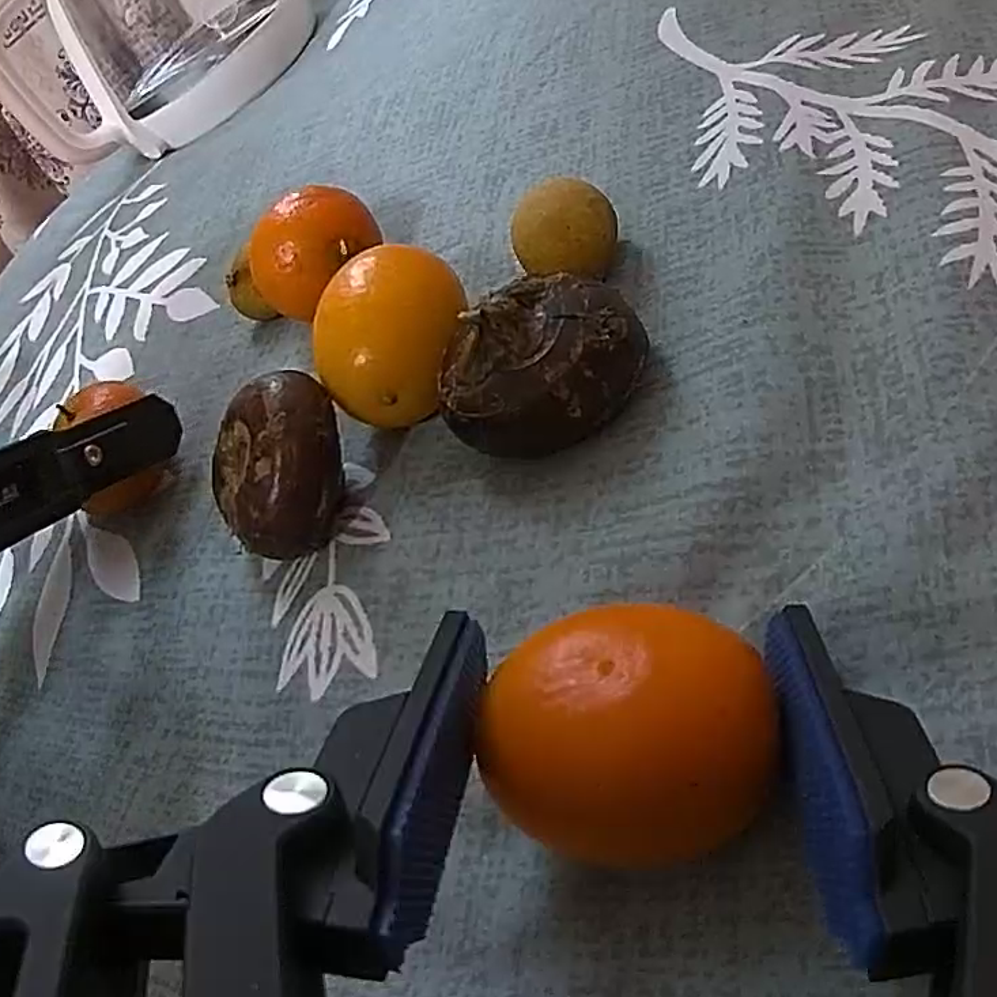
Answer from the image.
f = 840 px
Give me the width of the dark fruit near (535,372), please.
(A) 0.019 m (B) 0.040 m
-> (B)
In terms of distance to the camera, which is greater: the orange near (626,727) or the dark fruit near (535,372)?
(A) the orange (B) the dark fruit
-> (B)
